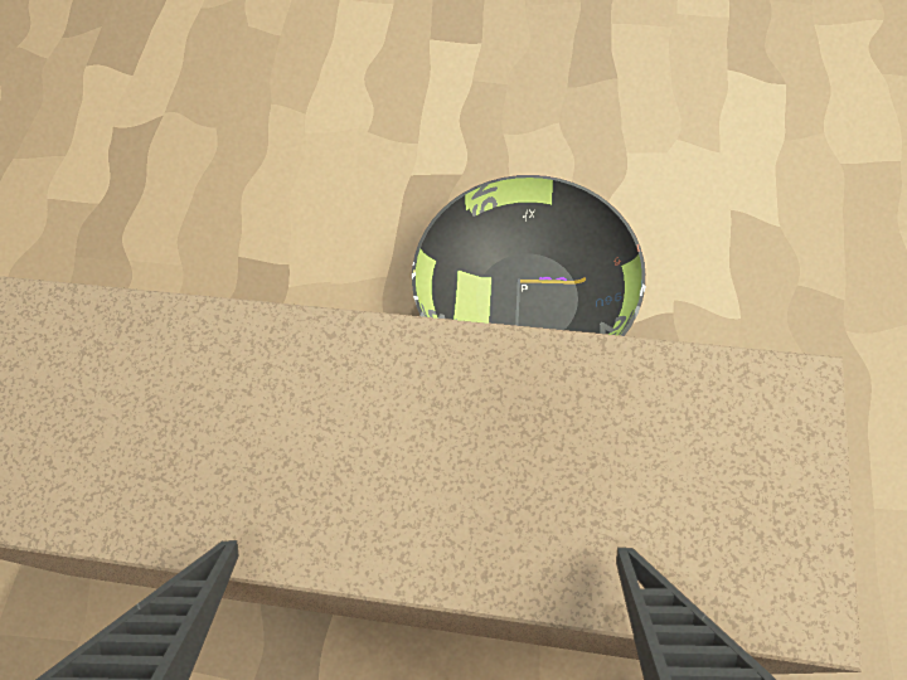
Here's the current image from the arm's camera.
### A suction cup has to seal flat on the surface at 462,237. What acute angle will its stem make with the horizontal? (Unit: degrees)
48 degrees

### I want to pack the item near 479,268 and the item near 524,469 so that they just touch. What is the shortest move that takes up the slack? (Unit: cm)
1.4 centimetres

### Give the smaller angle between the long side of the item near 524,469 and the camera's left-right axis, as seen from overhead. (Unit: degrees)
8 degrees

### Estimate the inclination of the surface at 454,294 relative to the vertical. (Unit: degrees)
54 degrees

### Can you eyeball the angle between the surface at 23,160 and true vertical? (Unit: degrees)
90 degrees

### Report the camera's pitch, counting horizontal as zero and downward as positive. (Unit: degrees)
66 degrees

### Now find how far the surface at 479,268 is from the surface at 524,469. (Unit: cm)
15.5 centimetres

